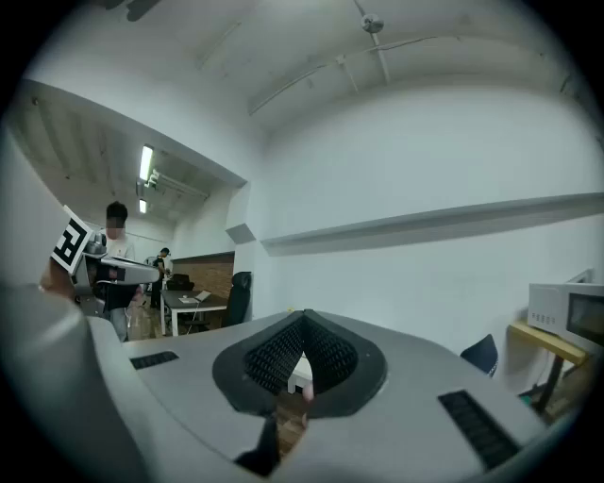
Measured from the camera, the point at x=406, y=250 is 83.4 cm away.
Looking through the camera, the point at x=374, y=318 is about 84.8 cm away.
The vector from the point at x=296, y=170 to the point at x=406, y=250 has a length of 118.1 cm.
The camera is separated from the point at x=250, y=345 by 6.2 cm.
